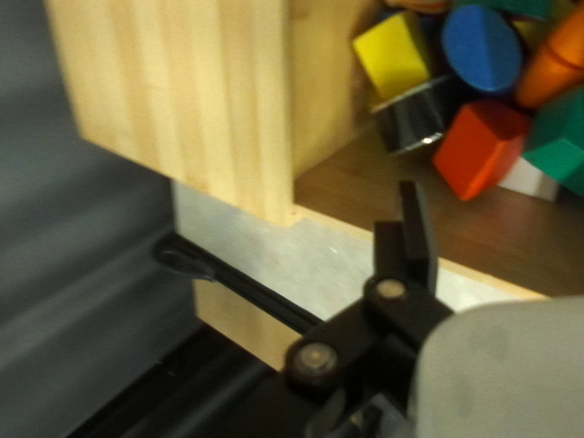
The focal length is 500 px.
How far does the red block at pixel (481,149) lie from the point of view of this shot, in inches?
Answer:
9.7in
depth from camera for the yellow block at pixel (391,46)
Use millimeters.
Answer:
277mm
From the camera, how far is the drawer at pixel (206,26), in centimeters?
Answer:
24.0cm
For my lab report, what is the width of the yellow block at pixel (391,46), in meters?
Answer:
0.038m
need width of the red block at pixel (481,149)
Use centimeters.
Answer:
3.7cm
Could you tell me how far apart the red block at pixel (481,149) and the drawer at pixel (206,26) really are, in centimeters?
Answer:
14.6cm
